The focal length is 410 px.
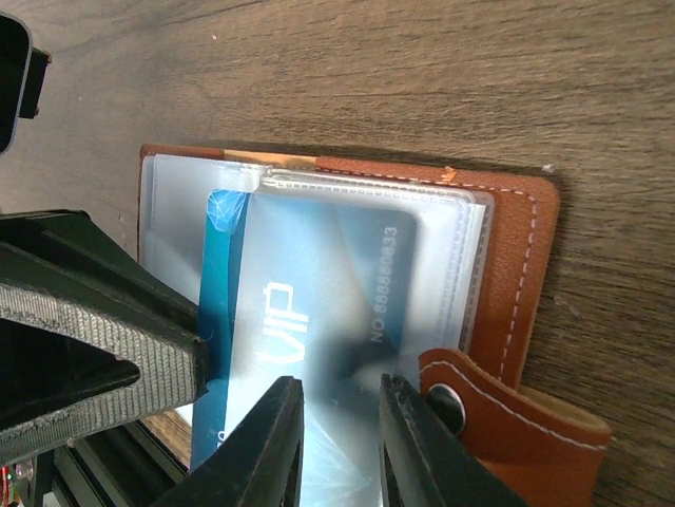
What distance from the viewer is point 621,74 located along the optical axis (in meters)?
0.073

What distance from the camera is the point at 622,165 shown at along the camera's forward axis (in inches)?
2.86

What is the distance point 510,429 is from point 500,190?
4.5 cm

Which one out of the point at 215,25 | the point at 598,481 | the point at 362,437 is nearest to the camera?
the point at 598,481

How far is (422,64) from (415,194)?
3.4 cm

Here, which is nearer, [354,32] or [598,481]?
[598,481]

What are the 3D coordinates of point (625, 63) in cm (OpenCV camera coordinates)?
(5.2, -3.4, 7.2)

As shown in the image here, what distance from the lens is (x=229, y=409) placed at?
11.2 cm

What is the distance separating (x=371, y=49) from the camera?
107mm

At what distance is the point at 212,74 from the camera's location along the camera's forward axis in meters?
0.153

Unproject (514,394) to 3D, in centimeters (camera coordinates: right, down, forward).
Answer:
(3.2, 2.6, 7.4)

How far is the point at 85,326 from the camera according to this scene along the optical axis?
0.098 m

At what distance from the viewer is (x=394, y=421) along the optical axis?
0.247 ft

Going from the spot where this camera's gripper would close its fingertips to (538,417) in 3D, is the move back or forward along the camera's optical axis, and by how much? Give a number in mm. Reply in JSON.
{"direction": "back", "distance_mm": 24}

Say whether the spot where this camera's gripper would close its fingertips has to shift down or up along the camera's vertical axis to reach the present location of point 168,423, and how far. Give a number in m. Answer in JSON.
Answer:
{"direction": "down", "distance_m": 0.039}

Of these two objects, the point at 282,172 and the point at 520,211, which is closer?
the point at 520,211

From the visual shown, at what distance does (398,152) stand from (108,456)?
230mm

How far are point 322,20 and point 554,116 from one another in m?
0.073

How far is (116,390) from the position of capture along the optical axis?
10.2 centimetres

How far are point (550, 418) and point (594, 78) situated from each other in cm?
6.2

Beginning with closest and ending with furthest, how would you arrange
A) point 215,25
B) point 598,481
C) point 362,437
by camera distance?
point 598,481, point 362,437, point 215,25

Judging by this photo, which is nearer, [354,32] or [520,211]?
[520,211]

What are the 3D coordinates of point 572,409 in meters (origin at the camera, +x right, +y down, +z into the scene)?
(0.045, 0.029, 0.077)

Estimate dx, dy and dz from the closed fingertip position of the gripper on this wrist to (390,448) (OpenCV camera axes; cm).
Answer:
(0.9, 0.4, -1.5)

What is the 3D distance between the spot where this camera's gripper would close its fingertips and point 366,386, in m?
0.007

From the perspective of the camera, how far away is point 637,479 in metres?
0.072

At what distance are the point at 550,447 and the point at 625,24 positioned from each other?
0.075m
